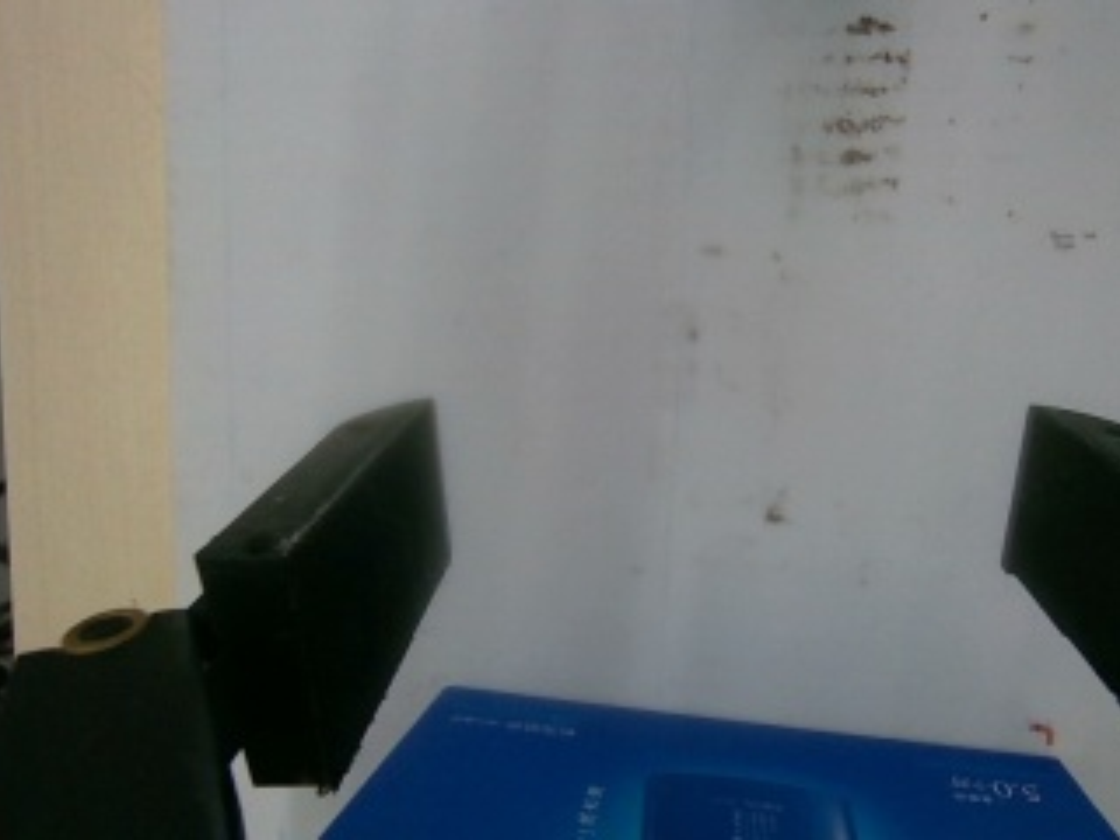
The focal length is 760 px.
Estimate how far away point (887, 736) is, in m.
0.30
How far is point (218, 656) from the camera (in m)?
0.07
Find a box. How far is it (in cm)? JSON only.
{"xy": [512, 768], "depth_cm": 25.7}
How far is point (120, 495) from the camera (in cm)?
33.1
